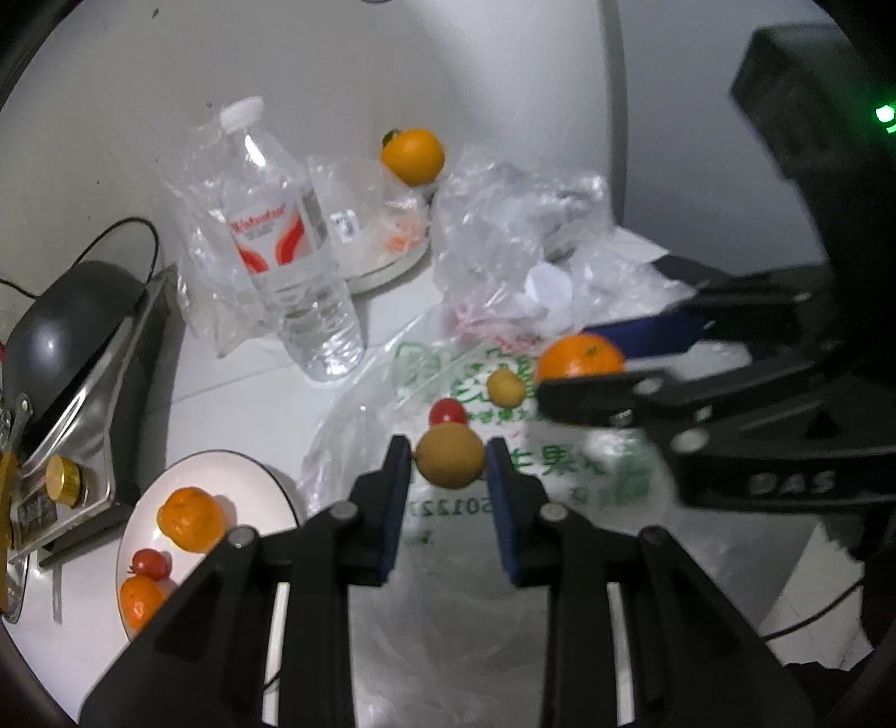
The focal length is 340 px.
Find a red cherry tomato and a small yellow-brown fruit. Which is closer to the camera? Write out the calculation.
Red cherry tomato: at (446, 410), depth: about 21.0 cm
Small yellow-brown fruit: at (449, 453), depth: about 11.3 cm
Compare the depths: 11.3 < 21.0
Answer: small yellow-brown fruit
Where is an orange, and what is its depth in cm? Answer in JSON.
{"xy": [583, 355], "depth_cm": 12.5}
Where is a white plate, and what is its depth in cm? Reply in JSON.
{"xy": [247, 491], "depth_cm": 18.8}
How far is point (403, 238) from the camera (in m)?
0.334
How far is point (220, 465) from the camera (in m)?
0.192
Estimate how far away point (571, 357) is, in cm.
12.6
